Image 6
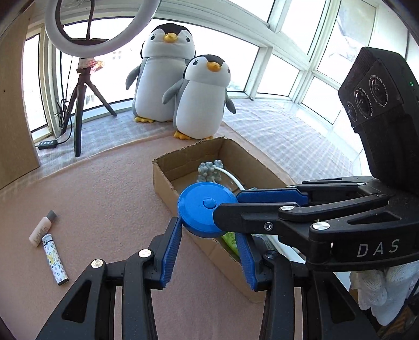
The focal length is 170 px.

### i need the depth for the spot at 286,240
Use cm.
The spot at 286,240 has a depth from the camera of 6.6 centimetres.

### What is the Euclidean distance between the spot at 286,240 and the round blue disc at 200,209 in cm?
The distance of the spot at 286,240 from the round blue disc at 200,209 is about 7.0 centimetres.

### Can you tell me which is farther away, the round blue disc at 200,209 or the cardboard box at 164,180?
When the round blue disc at 200,209 and the cardboard box at 164,180 are compared by camera distance, the farther is the cardboard box.

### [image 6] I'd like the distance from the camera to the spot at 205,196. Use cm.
The spot at 205,196 sits 13.0 centimetres from the camera.

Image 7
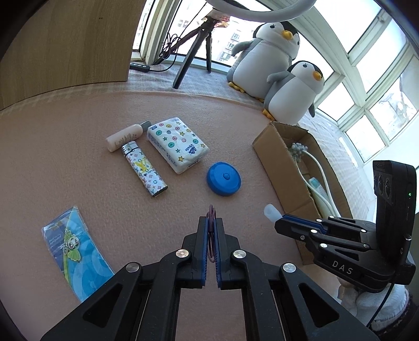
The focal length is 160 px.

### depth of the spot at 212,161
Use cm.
The camera is separated from the spot at 212,161 by 24.5 centimetres.

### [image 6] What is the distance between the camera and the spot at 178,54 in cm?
Looking through the camera, the spot at 178,54 is about 34.4 centimetres away.

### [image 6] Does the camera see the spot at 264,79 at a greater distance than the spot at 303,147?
yep

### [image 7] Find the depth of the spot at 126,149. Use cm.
The camera's distance to the spot at 126,149 comes out to 18.6 centimetres.

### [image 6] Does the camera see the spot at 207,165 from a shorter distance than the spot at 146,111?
yep

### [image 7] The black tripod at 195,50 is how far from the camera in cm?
From the lens, the black tripod at 195,50 is about 27.6 centimetres away.

